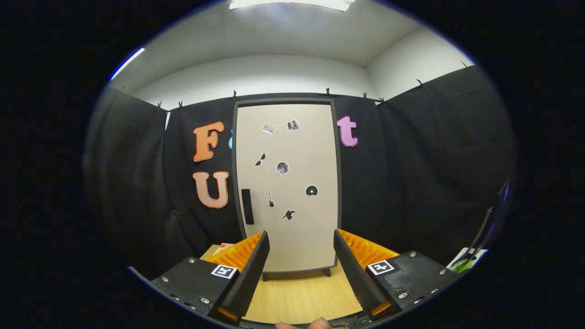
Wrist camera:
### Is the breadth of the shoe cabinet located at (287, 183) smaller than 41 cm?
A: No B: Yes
B

